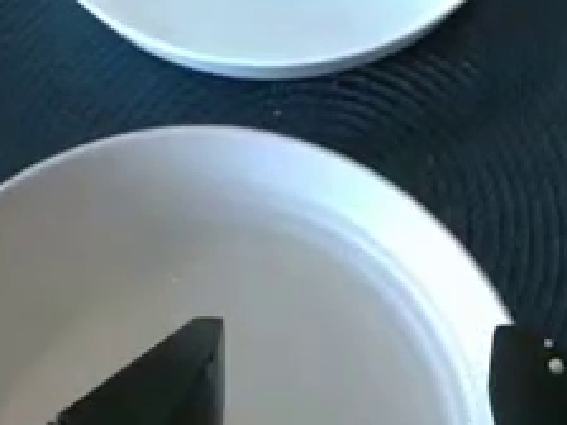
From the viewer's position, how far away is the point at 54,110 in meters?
0.303

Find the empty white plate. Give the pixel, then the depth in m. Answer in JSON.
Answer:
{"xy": [246, 266], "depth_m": 0.269}

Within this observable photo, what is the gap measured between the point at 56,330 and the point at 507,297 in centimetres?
14.6

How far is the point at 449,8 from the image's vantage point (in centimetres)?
29.5

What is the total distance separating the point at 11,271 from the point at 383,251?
11.6cm

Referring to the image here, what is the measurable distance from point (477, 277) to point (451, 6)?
0.111 meters

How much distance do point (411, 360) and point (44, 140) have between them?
0.152 meters

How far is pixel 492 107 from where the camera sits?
0.984 feet

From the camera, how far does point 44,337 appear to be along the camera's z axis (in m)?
0.259

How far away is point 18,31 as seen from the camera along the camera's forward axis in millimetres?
318

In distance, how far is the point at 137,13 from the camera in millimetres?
309

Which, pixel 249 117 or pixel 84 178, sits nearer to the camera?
pixel 84 178

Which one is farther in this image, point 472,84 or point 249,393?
point 472,84

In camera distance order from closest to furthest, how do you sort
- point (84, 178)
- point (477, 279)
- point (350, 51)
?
point (477, 279) < point (84, 178) < point (350, 51)

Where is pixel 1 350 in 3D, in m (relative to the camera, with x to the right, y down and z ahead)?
(-0.087, 0.043, 0.254)

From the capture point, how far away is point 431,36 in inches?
12.38

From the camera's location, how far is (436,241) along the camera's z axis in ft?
0.798

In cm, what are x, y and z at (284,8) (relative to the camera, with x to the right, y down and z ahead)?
(0.1, -7.8, 31.4)
